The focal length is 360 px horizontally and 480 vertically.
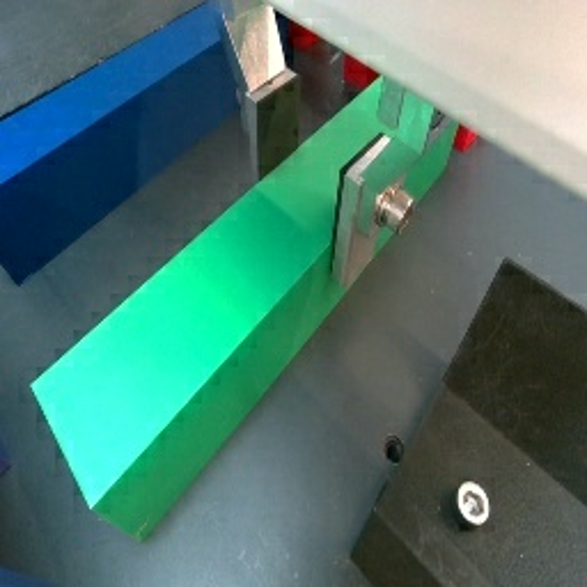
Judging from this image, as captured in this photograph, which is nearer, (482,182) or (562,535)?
(562,535)

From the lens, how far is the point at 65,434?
0.105 metres

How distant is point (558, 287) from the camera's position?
6.30 inches

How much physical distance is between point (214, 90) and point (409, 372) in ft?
0.538

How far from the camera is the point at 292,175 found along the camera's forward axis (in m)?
0.155

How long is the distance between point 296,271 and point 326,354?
3.1 cm

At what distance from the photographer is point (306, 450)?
130mm

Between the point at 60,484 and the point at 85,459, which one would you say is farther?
the point at 60,484

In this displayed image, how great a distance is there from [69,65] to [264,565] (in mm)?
268

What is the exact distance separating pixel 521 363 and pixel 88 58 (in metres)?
0.293

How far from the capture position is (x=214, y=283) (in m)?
0.131

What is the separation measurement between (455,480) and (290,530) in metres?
0.056

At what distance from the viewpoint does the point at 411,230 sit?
0.589 ft

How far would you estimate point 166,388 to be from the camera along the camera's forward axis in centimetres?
11.2

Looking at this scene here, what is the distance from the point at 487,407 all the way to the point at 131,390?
0.120 meters

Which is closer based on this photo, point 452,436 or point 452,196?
point 452,436

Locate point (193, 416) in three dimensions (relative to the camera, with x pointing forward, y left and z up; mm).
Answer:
(117, 30, -29)

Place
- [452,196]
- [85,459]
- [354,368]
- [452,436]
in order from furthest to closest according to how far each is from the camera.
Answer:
1. [452,196]
2. [354,368]
3. [452,436]
4. [85,459]

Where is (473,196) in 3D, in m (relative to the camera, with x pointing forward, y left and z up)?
(0.190, -0.100, 0.040)

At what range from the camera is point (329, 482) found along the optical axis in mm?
125

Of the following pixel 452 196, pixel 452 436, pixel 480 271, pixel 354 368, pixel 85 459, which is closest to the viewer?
pixel 85 459

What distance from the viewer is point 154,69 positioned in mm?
189

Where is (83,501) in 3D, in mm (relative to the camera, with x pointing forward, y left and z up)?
(124, 71, -54)
